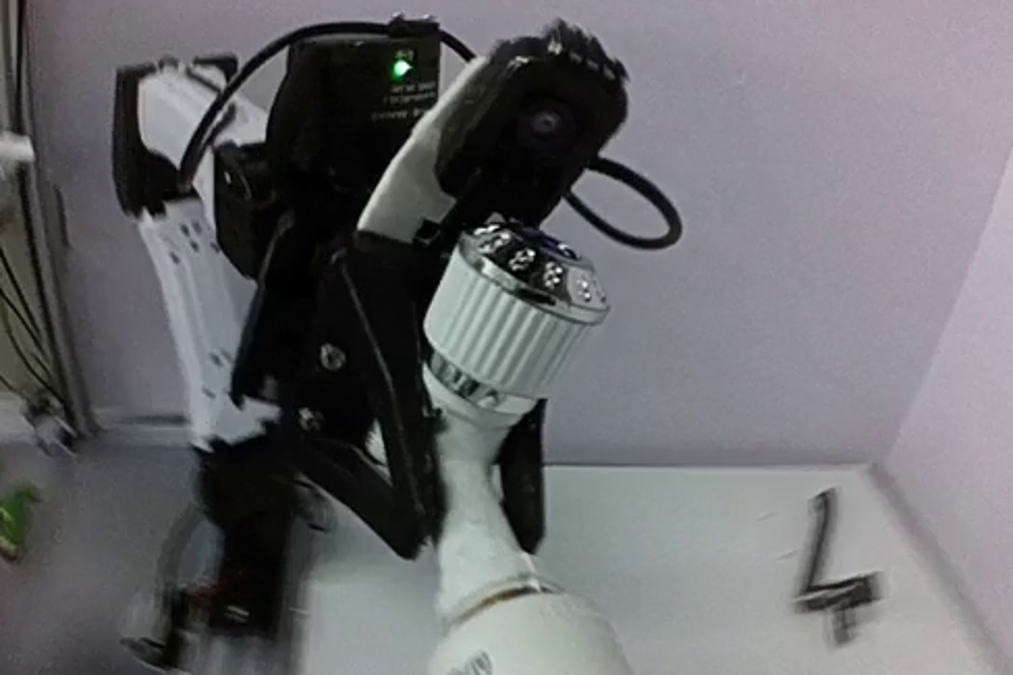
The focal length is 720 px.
<question>Someone wants to drag the knob to the dark crank-shaped metal bar. Do they drag it right or left in the picture? Answer in JSON.</question>
<answer>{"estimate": "right"}</answer>
<question>As seen in the frame, should the knob be carried up or down to reach the dark crank-shaped metal bar? Answer in JSON.</question>
<answer>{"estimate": "down"}</answer>
<question>Looking at the dark crank-shaped metal bar, would the knob have to come closer to the camera or go farther from it to end up there? Answer in JSON.</question>
<answer>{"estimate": "farther"}</answer>
<question>Can you confirm whether the knob is wider than 5.4 cm? Answer in JSON.</question>
<answer>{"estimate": false}</answer>
